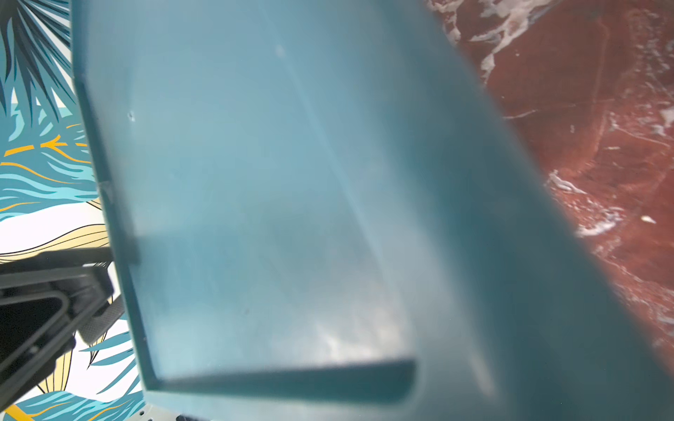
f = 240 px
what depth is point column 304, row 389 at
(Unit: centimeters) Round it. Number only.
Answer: 13
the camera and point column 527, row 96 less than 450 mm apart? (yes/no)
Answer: Yes
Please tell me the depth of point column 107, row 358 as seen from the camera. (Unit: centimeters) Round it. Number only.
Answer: 57
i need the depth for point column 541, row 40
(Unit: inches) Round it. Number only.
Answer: 7
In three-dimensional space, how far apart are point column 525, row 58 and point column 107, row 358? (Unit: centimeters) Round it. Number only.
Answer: 91
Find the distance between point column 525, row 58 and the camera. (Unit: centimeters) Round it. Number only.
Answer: 18
